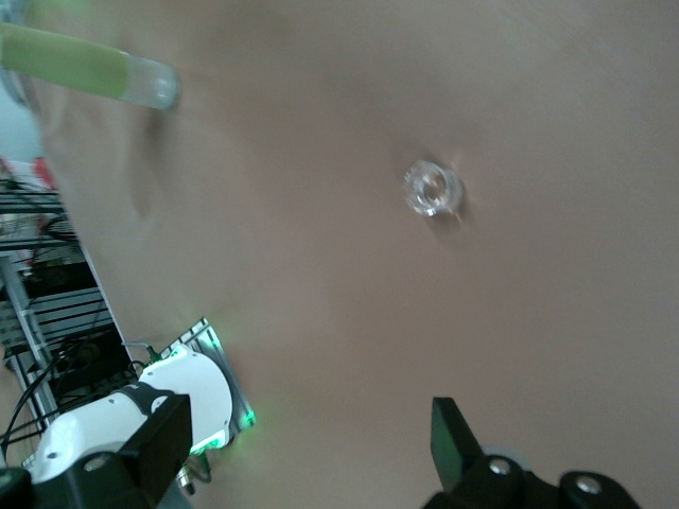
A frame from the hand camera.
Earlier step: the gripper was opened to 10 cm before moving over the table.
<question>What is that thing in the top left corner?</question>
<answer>A pale green cylinder with a clear end</answer>
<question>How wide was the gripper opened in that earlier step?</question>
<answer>The gripper was opened to 10 cm.</answer>
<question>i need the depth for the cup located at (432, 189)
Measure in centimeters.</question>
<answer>46 centimeters, roughly.</answer>
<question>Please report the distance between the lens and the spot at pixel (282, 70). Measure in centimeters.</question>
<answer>It's roughly 55 centimeters from the lens.</answer>
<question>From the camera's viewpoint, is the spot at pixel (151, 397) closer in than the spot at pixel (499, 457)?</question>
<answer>No</answer>
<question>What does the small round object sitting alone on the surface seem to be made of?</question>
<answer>Clear glass or plastic</answer>
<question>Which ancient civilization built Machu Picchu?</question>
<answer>The Inca</answer>
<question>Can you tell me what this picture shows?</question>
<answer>A robot's wrist camera looks down on a plain tan surface with a small clear round object on it, black gripper fingers at the bottom edge, and white robotic equipment with green lights at the lower left.</answer>
